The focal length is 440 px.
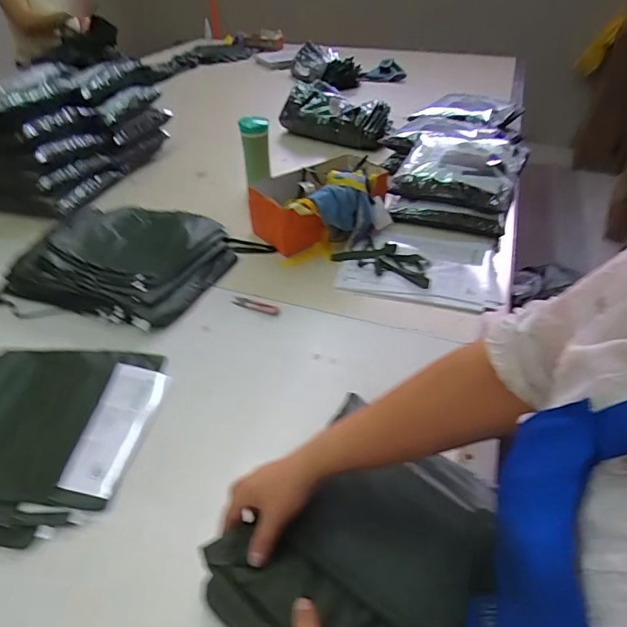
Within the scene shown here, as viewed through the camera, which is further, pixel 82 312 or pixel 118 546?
pixel 82 312

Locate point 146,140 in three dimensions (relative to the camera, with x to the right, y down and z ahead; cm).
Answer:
(-51.0, -53.0, 134.2)

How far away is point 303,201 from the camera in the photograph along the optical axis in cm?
93.3

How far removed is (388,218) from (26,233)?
92.3 centimetres

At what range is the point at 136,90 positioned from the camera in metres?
1.246

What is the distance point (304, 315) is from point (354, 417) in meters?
0.410

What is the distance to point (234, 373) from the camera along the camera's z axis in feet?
2.431

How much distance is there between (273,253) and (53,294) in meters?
0.455

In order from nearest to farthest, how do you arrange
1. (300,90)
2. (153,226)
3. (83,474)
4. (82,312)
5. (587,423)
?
(587,423) < (83,474) < (82,312) < (153,226) < (300,90)

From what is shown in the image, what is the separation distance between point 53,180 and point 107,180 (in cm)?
14.0

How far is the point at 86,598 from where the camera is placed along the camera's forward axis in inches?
19.10

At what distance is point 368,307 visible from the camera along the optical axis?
0.856 meters

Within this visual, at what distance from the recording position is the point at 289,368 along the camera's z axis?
0.747m

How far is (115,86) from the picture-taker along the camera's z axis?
47.94 inches

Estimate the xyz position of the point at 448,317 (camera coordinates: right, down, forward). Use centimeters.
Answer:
(25.9, 0.7, 84.1)

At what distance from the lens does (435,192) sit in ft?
3.576

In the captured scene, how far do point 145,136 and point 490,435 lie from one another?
132.1 cm

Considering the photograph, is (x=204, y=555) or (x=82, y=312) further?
(x=82, y=312)

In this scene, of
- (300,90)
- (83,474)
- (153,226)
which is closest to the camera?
(83,474)

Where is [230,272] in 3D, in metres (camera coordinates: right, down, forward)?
(-0.176, -0.087, 0.930)

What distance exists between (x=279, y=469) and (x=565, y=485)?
281 mm

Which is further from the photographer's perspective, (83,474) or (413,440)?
(83,474)

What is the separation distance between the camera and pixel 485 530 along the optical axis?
0.469 metres
